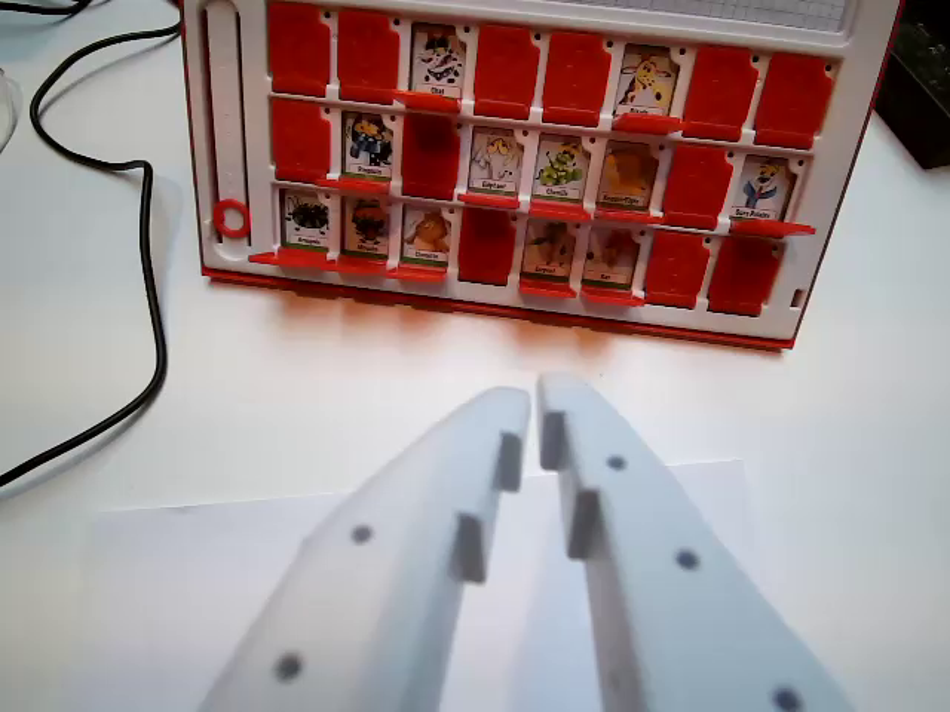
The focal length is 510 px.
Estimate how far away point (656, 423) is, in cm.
24.9
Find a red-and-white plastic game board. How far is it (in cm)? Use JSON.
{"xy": [634, 169], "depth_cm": 24.2}
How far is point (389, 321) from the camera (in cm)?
27.4
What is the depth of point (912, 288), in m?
0.28
